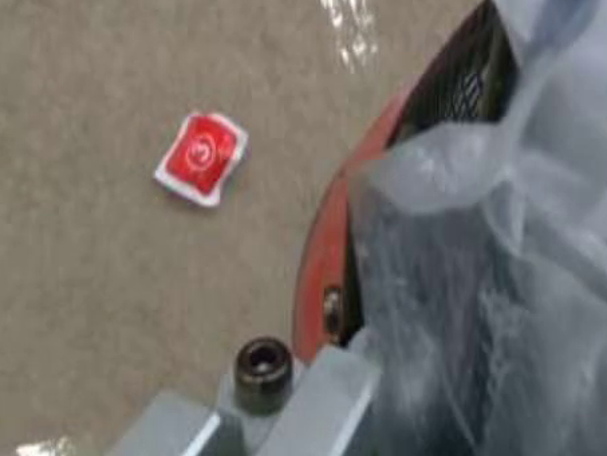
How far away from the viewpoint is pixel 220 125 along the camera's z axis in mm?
462

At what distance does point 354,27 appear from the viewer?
0.513 metres

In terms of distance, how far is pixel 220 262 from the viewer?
1.489ft

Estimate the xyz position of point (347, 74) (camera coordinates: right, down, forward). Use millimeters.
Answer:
(35, -89, 502)

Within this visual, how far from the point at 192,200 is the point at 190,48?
0.089m

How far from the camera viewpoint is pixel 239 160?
473 millimetres

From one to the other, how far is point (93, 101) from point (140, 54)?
41 millimetres

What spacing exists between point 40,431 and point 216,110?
0.623ft

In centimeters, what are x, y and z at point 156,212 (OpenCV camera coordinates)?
(-9.7, -0.8, 45.6)

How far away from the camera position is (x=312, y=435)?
80 mm

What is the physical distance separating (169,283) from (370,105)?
0.177 meters

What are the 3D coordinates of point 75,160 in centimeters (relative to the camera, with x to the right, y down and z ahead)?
(-15.0, -3.5, 45.8)

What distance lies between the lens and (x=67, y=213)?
0.449 m

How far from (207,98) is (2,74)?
13.5cm

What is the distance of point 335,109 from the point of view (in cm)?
49.3

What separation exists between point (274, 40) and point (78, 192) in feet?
0.526

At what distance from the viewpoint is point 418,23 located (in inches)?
20.58

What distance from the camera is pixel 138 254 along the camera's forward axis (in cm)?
44.8
